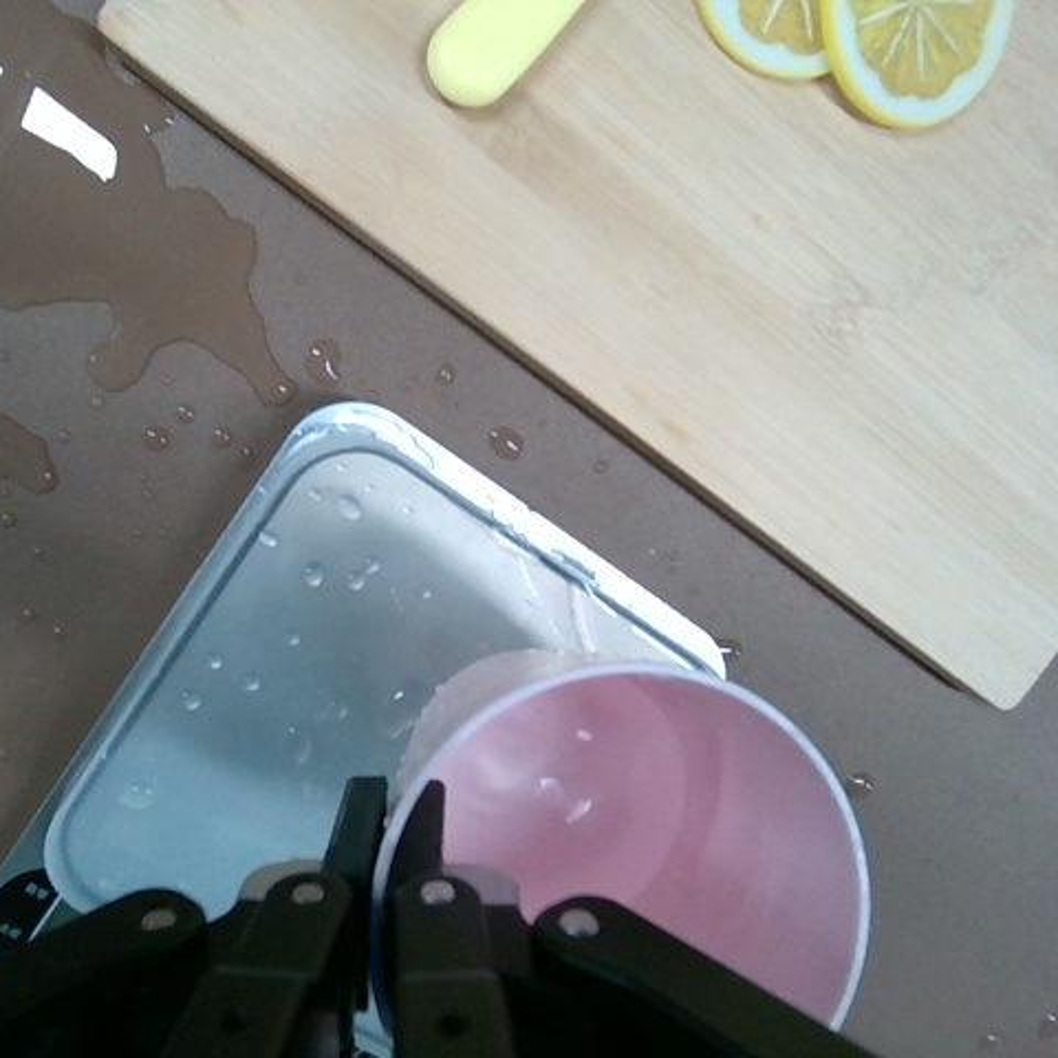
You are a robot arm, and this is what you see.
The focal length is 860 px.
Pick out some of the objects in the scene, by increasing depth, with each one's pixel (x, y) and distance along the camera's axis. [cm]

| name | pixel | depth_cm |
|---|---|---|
| yellow handled knife | [481, 47] | 21.1 |
| lemon slice | [900, 62] | 22.6 |

